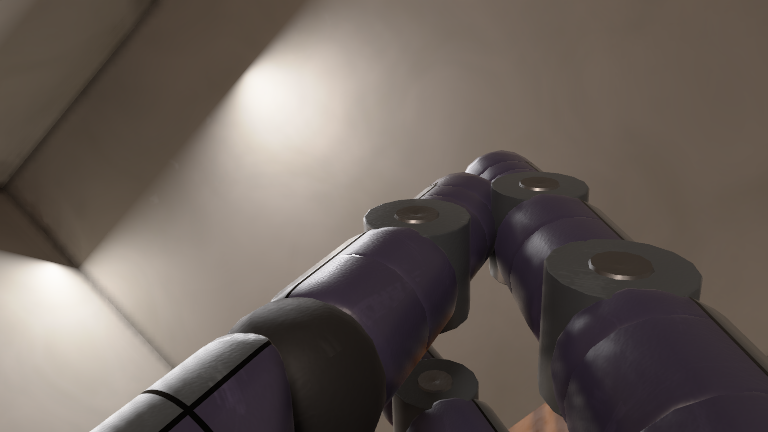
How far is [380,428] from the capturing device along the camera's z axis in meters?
2.357

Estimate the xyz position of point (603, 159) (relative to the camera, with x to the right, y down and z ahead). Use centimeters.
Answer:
(69.4, -17.9, 201.1)

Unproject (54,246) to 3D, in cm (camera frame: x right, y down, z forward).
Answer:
(-126.9, 11.7, 244.9)

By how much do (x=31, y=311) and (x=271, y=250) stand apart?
826mm

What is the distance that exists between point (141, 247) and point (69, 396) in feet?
1.928

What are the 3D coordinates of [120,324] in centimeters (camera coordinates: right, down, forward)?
(-100.6, 41.4, 242.8)

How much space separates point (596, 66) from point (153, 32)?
1.486 metres

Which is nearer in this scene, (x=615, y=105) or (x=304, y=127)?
(x=615, y=105)

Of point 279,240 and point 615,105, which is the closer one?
point 615,105

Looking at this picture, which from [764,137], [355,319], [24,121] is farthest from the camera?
[24,121]

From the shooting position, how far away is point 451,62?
203.8 cm

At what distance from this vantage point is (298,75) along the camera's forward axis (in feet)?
7.026

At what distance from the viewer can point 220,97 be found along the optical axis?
87.00 inches

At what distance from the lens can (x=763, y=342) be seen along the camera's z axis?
203.3 centimetres

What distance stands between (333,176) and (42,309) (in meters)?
1.106

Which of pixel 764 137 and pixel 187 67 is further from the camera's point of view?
pixel 187 67

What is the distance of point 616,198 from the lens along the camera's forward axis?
6.652ft

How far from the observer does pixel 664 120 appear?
195.3cm

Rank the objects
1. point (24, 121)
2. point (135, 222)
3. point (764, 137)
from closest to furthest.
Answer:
point (764, 137) < point (24, 121) < point (135, 222)

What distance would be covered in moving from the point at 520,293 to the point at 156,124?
7.718ft

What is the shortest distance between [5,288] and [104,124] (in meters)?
0.655

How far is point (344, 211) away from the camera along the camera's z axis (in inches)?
87.00

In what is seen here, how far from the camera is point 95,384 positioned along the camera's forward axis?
2.148m
